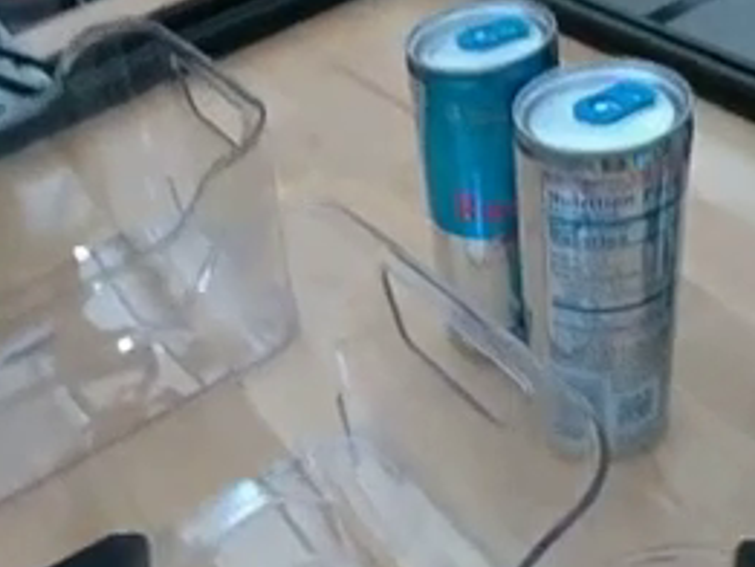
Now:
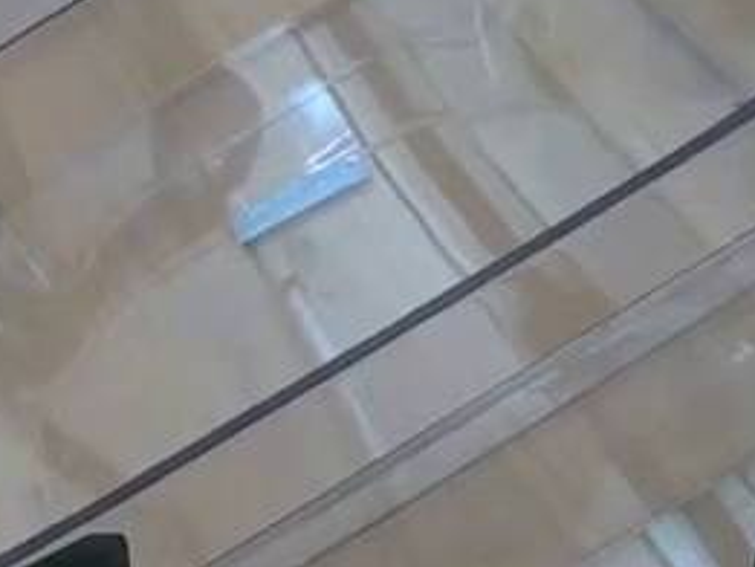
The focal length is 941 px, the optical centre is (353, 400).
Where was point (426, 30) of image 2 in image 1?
[283, 523]
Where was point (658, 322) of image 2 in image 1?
out of view
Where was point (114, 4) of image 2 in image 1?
[48, 494]
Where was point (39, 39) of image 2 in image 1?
out of view
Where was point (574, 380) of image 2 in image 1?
out of view
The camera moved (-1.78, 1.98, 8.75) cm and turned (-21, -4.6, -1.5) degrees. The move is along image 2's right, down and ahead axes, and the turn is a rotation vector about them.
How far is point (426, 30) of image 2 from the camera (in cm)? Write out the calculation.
Match in image 1: (283, 523)
Lens distortion: small
With the camera's turn undone = (283, 523) rotated by (21, 4.6, 1.5) degrees = (360, 172)
Disparity in y = 172 - 30 = 142 px
Pixels from centre = 172 - 400 = -228 px
Depth = (focal length * move down - pixels from centre * move ahead) / disparity = (941 * 1.98 - (-228) * 8.75) / 142 = (1863.18 - (-1995)) / 142 = 3858.18 / 142 = 27.2 cm
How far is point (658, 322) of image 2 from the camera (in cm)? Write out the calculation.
Match in image 1: out of view, so can't triangulate
Estimated depth ≈ 21.5 cm
